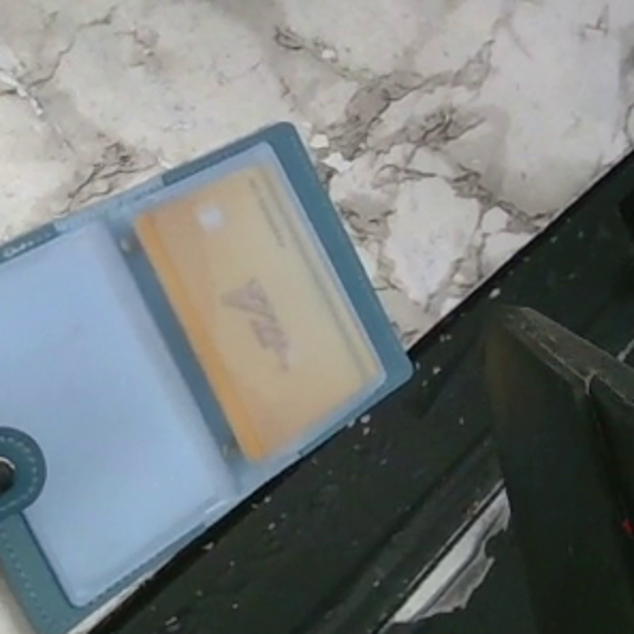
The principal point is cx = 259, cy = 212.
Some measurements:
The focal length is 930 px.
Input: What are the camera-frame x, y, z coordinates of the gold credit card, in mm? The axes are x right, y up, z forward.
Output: (-8, -14, 306)
